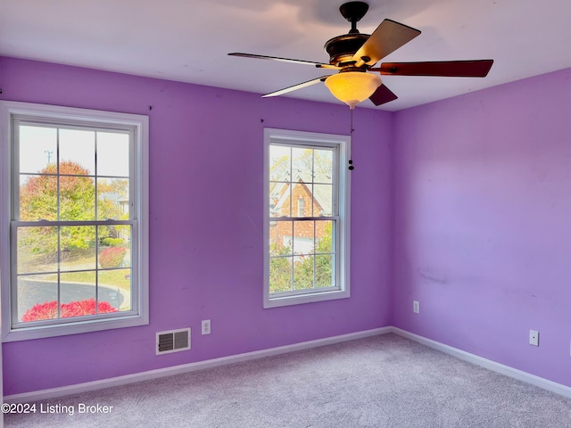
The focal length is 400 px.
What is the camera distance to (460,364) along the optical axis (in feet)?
11.3

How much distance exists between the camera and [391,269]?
4.35 meters

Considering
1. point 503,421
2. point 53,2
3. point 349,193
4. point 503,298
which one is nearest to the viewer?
point 53,2

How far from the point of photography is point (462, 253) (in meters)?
3.62

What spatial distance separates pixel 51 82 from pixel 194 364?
2.41 metres

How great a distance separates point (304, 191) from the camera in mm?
3939

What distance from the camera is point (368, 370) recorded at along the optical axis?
10.9ft

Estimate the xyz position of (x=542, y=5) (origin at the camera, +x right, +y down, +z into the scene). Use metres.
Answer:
(1.28, -1.03, 1.97)

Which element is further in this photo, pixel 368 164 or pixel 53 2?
pixel 368 164

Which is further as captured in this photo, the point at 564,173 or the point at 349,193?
the point at 349,193

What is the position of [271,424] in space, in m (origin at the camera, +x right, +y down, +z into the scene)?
(-0.09, 1.32, 2.49)

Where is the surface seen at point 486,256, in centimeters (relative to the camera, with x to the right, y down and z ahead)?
(173, 36, 341)

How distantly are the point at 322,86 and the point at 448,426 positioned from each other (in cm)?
265

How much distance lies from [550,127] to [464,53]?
0.95 metres

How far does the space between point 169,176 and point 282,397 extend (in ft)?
6.20

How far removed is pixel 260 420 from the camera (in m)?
2.54

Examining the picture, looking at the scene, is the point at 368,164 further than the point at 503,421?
Yes

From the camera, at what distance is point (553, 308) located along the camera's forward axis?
2.96m

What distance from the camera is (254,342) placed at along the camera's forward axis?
3574mm

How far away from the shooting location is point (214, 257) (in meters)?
3.39

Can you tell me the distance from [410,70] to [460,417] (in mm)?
2190

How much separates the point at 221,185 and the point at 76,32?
1516 millimetres

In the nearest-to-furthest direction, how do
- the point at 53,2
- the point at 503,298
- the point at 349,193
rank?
the point at 53,2 < the point at 503,298 < the point at 349,193
